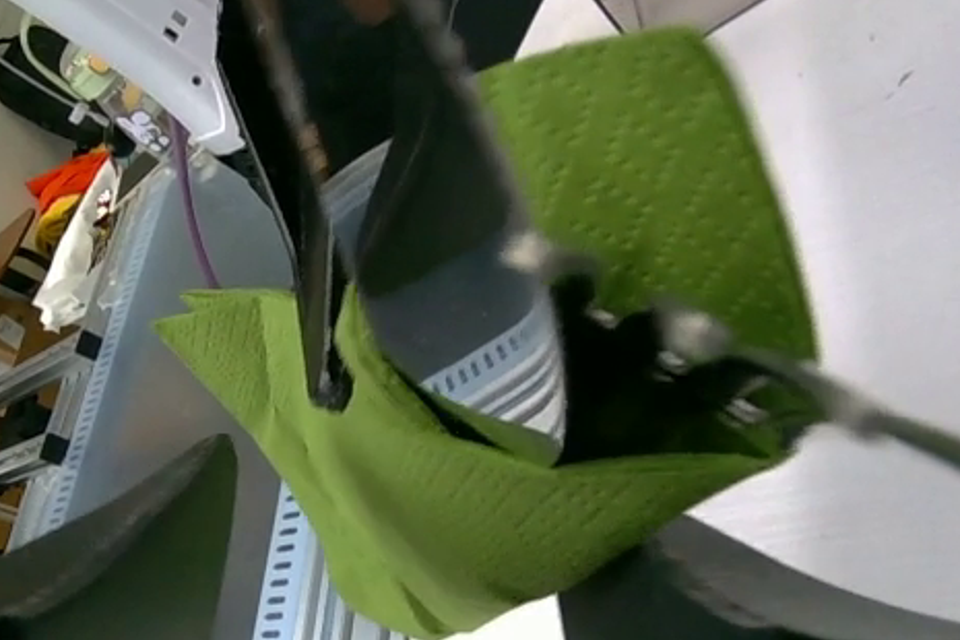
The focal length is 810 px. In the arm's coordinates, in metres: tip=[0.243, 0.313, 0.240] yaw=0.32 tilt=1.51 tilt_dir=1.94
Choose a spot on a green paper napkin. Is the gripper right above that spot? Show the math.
Green paper napkin: pixel (442, 531)
Going straight down, the gripper lands at: (385, 456)
Gap right in the image ≈ 0.026 m
Gap up in the image ≈ -0.027 m
Image right, in the arm's axes = (cos(yaw), sin(yaw)) = (cos(0.32), sin(0.32)) = (0.949, 0.315)
Image up, in the arm's axes = (-sin(yaw), cos(yaw)) = (-0.315, 0.949)
Move = gap right × image right + gap up × image up = 0.026 × (0.949, 0.315) + (-0.027) × (-0.315, 0.949) = (0.033, -0.017) m
New position = tip + move = (0.243, 0.313) + (0.033, -0.017) = (0.276, 0.296) m
Distance to move = √(0.033² + (-0.017)²) = 0.037 m
Lined up (within 0.02 m)? 0.037 ≥ 0.02, so no
